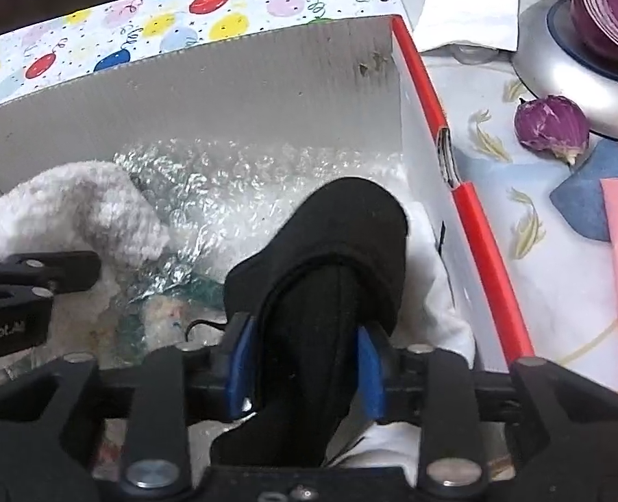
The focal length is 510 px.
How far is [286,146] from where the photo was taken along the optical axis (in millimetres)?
300

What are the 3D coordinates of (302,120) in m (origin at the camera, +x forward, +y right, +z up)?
(0.287, -0.004, 0.074)

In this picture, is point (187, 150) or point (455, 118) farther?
point (455, 118)

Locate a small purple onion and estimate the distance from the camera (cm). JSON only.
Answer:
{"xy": [553, 128], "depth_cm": 28.8}

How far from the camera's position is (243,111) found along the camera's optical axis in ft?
0.911

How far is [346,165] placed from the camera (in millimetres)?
309

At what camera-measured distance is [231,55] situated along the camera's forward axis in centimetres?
24.9

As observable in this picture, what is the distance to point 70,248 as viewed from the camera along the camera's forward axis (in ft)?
0.648

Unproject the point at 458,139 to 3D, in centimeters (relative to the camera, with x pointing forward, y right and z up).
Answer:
(32.6, 9.9, 7.3)

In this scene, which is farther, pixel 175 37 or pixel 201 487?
pixel 175 37

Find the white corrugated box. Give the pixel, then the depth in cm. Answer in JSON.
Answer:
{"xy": [180, 97], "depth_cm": 26.5}

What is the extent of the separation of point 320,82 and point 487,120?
13.4 cm

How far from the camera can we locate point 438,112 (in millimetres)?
193

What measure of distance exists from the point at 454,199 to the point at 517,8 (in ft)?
1.052

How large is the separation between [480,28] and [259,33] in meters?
0.231

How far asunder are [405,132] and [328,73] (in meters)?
0.053

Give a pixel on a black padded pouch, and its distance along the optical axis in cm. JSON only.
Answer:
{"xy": [324, 275], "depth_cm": 13.6}

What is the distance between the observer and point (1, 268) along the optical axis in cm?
15.0

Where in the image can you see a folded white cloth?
(444, 289)

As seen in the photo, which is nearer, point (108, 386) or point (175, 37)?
point (108, 386)

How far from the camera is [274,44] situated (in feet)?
0.806
